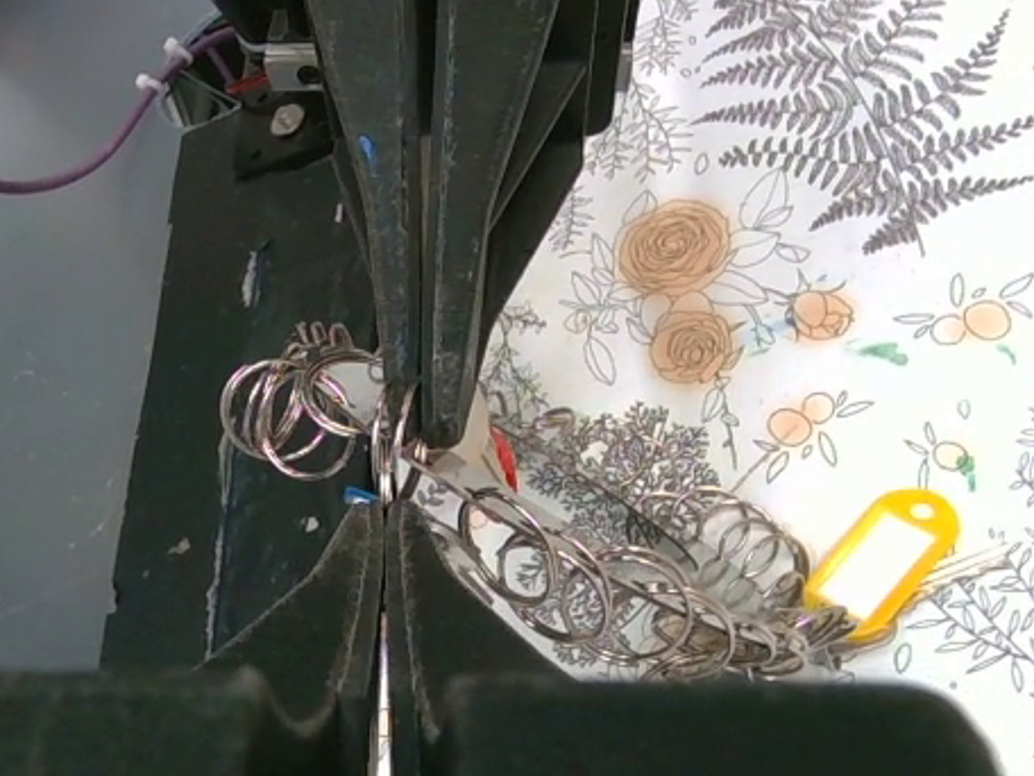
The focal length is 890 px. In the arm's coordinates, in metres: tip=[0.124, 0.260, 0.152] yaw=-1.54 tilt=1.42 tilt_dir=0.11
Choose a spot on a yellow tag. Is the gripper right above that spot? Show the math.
Yellow tag: at (896, 545)
Going straight down, the gripper lands at: (611, 696)
Error right in the image ~ 0.082 m
Error up in the image ~ 0.030 m
Image right, in the arm's axes = (cos(yaw), sin(yaw)) = (cos(-1.54), sin(-1.54)) = (0.031, -1.000)
Image up, in the arm's axes = (-sin(yaw), cos(yaw)) = (1.000, 0.031)
Move = error right * image right + error up * image up = 0.082 * (0.031, -1.000) + 0.030 * (1.000, 0.031) = (0.033, -0.081) m
New position = tip + move = (0.124, 0.260) + (0.033, -0.081) = (0.157, 0.179) m
Distance to move = sqrt(0.033**2 + (-0.081)**2) = 0.087 m
Lined up (within 0.02 m)? 0.087 >= 0.02, so no
